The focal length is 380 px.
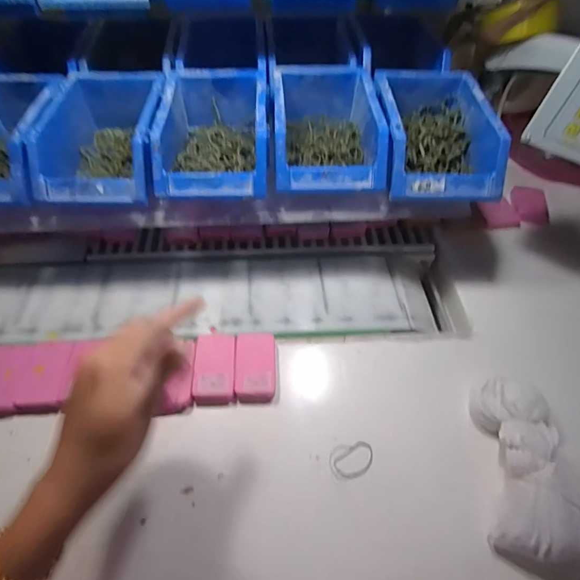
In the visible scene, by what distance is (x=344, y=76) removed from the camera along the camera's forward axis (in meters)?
0.48

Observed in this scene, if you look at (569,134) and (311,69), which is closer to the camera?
(569,134)

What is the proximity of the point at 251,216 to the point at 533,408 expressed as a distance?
1.154ft

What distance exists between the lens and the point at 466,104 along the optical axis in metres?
0.46

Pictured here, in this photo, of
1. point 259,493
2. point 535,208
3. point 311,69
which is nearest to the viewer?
point 259,493

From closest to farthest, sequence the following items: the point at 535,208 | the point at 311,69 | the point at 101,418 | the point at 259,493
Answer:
the point at 101,418 < the point at 259,493 < the point at 311,69 < the point at 535,208

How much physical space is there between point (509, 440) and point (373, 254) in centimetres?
26.2

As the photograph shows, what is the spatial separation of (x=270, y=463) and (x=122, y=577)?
0.502 feet

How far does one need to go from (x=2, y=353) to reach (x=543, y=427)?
555mm

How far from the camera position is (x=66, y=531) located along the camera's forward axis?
0.24 m

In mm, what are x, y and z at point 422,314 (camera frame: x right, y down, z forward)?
(167, 29, 492)

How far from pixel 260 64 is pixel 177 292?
0.33 m

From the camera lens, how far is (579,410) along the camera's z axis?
41.8 centimetres

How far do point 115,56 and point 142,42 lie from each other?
5.1cm

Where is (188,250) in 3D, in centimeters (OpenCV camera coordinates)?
(-14.7, -5.9, 53.6)

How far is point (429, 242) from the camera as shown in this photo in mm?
560

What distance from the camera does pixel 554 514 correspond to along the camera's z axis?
338 millimetres

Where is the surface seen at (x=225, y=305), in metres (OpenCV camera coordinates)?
(-0.083, 0.018, 0.474)

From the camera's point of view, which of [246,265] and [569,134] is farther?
[246,265]

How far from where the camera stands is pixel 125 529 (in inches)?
13.77

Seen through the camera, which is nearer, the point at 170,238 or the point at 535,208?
the point at 170,238

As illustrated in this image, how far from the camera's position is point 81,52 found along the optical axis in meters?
0.53

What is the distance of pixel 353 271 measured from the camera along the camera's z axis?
511 millimetres
